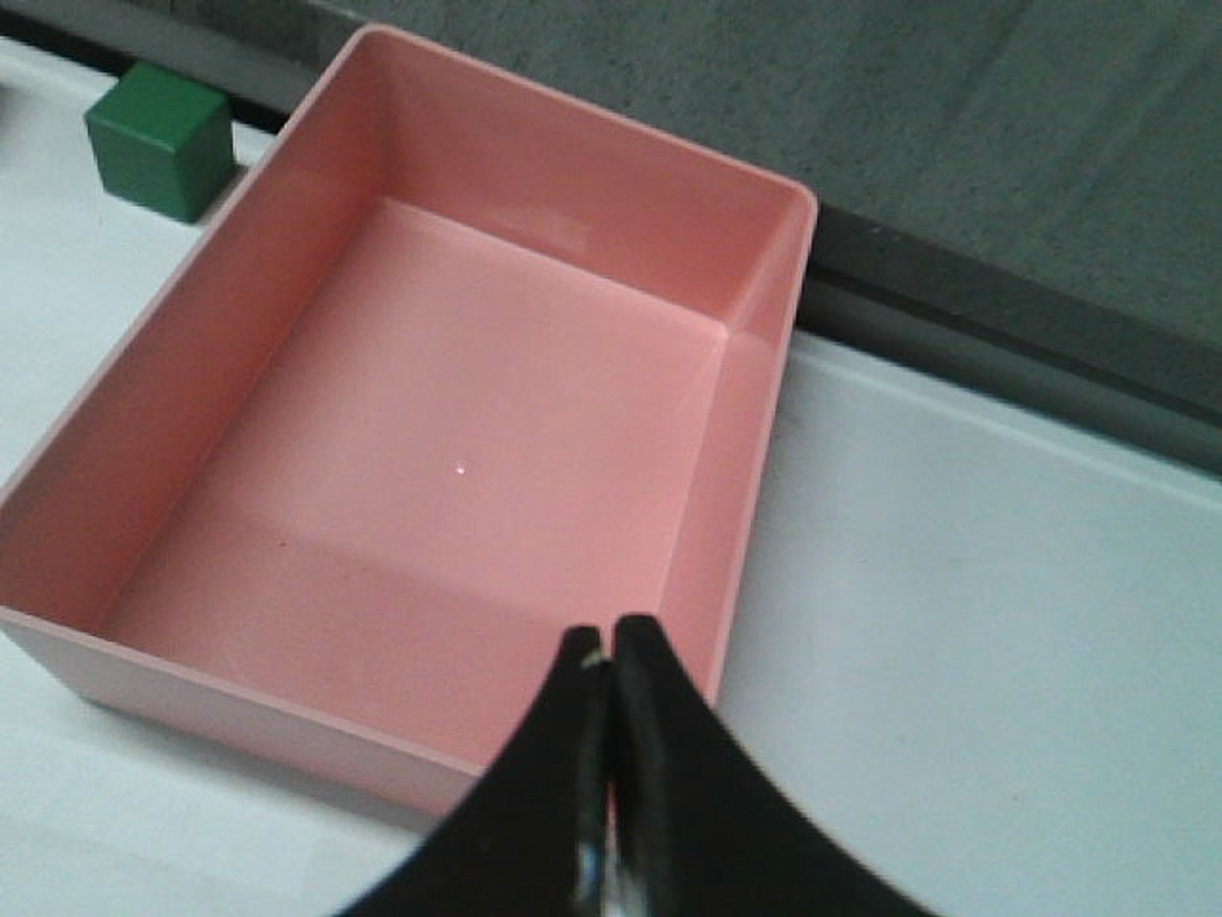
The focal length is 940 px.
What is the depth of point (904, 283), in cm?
51.2
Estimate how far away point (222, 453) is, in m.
0.426
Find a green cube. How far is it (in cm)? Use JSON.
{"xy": [159, 128], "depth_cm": 45.9}
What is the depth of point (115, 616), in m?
0.378
